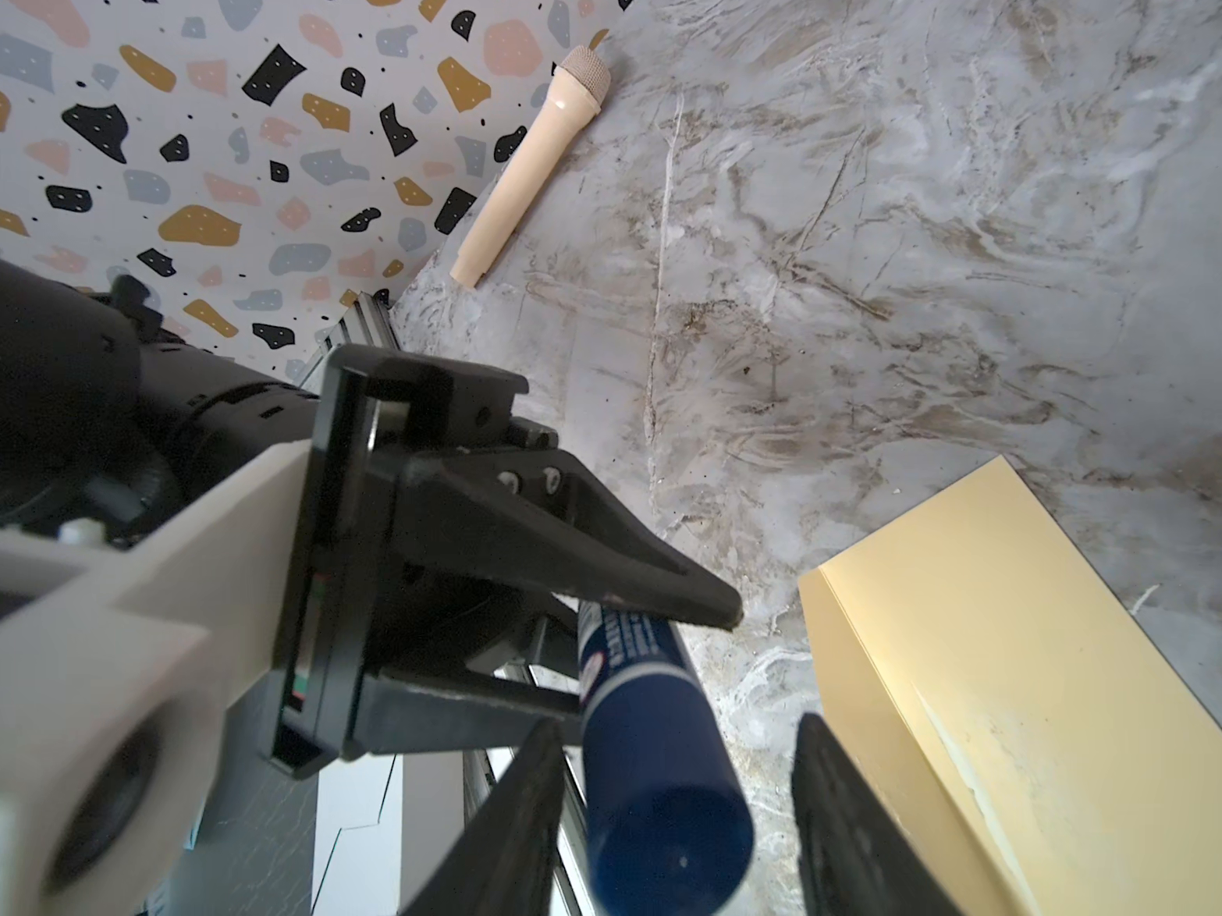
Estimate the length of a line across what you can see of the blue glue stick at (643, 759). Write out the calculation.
Real span ≈ 2.4 cm
Edge pixels: (583, 762), (728, 755)
Span in pixels = √((728 - 583)² + (762 - 755)²) = 145 px
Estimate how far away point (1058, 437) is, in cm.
26.4
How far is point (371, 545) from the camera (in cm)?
11.8
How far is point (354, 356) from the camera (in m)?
0.12
